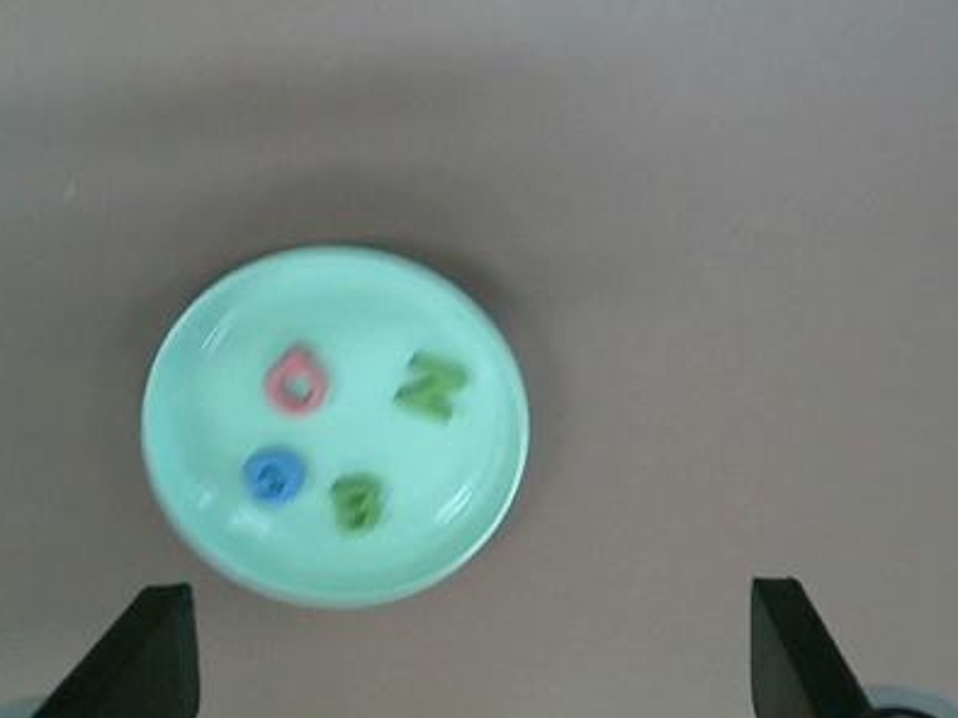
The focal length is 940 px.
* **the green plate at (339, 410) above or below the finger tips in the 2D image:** Above
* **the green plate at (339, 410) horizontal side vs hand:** Left
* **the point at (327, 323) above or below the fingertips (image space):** Above
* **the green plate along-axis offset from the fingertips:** 14 inches
